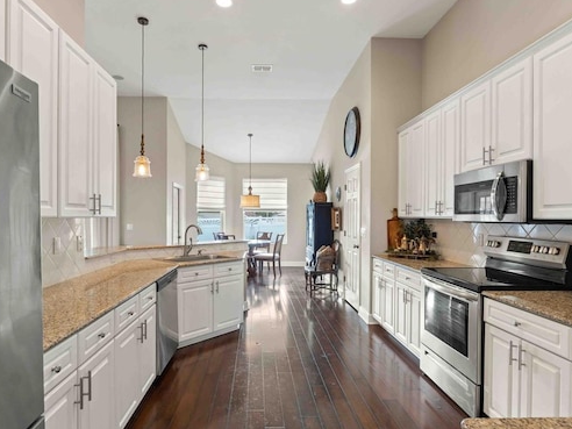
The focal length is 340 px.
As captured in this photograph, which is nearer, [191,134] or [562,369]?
[562,369]

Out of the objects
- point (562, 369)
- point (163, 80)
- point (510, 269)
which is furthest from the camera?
point (163, 80)

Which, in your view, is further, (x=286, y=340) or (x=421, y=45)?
(x=421, y=45)

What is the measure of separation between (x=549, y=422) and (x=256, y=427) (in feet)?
6.20

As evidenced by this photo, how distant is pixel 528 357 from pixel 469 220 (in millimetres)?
1236

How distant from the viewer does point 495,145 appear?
2787 mm

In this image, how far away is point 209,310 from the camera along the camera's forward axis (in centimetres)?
376

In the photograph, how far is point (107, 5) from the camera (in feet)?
11.4

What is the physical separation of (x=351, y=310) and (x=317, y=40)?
150 inches

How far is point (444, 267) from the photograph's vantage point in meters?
3.24

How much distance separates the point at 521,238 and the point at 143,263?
348cm

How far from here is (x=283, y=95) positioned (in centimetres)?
645

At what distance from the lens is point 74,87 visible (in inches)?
79.2

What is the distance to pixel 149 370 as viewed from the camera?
2.59m

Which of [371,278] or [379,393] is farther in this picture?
[371,278]

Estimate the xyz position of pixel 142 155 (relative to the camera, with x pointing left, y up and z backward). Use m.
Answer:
(1.76, 0.72, -4.05)

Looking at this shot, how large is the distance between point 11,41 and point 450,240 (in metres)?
4.01

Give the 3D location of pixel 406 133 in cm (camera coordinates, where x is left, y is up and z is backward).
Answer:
(-146, 100, -427)

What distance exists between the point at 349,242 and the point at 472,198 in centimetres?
287

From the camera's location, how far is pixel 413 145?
411cm

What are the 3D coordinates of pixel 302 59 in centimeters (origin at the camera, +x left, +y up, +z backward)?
(-23, 224, -496)

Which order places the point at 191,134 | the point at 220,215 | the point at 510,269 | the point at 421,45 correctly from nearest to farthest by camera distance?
the point at 510,269
the point at 421,45
the point at 191,134
the point at 220,215

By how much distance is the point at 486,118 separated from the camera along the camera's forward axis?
290 cm
